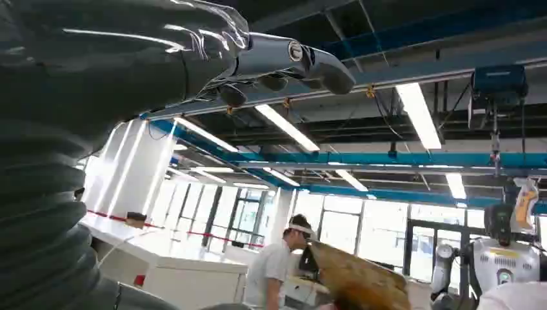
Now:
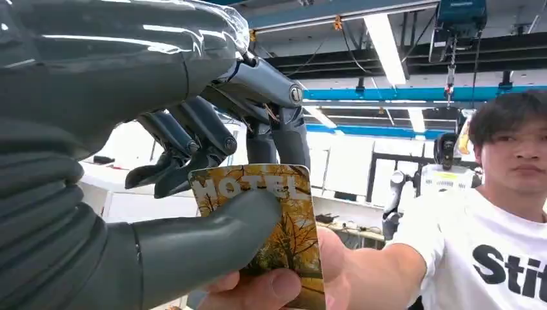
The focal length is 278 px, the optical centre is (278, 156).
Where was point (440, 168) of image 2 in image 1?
[496, 244]
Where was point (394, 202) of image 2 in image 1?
[443, 280]
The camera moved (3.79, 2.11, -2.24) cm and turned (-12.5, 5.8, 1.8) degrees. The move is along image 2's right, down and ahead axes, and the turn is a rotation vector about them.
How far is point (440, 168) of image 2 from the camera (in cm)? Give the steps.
Same point in image 1: (496, 244)
Lens distortion: small
Without the rotation = (496, 244) rotated by (12.5, -5.8, -1.8) degrees = (448, 171)
Disparity in x = 448 − 440 = 8 px, too small to triangulate
Depth by eye ≈ 159.3 cm
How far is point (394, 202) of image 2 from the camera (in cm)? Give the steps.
Same point in image 1: (443, 280)
Lens distortion: small
Without the rotation = (443, 280) rotated by (12.5, -5.8, -1.8) degrees = (400, 204)
Disparity in x = 400 − 394 = 6 px, too small to triangulate
Depth by eye ≈ 174.3 cm
